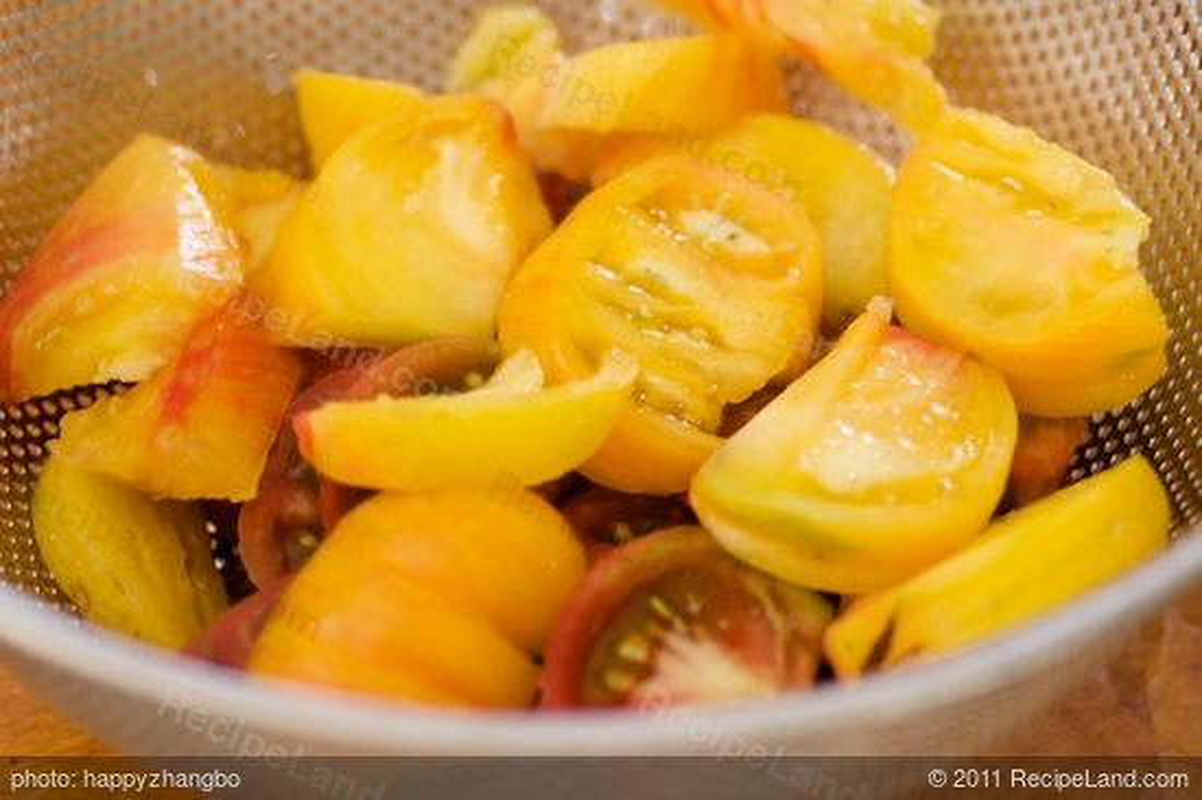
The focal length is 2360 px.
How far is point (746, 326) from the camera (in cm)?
39.7
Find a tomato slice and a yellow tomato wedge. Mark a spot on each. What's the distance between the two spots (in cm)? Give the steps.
Tomato slice: at (672, 309), depth ≈ 39.9 cm
Yellow tomato wedge: at (468, 429), depth ≈ 35.8 cm
Offset across the image ≈ 3.8 cm
Depth offset = 39.9 − 35.8 = 4.1 cm
Distance = √(offset across the image² + depth offset²) = √(3.8² + 4.1²) = 5.6 cm
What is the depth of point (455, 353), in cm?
39.7
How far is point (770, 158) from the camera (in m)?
0.439
